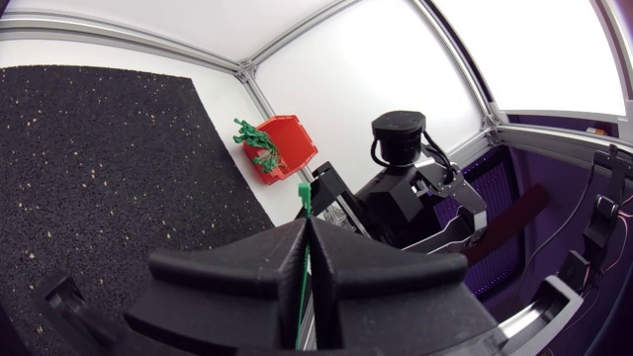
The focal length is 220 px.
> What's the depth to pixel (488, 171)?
Roughly 2.052 metres
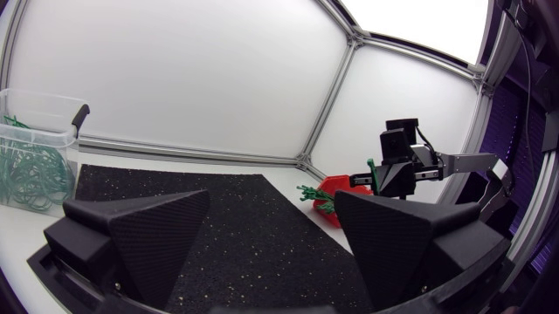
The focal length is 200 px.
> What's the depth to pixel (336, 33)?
Roughly 0.834 metres
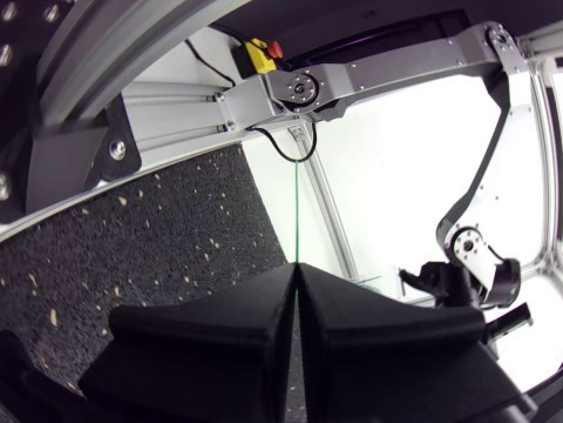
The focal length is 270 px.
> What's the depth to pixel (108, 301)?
Roughly 0.151 metres
